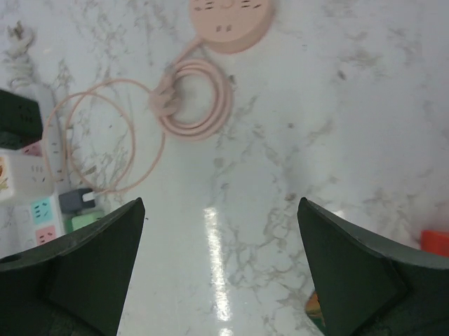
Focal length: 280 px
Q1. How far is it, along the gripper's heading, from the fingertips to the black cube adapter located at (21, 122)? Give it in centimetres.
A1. 19.7

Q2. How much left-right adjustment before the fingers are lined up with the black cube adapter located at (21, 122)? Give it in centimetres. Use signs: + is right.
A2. -26.1

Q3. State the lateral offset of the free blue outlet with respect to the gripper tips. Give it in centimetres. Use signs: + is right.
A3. -24.9

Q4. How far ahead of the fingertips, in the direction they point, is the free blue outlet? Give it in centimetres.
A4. 12.2

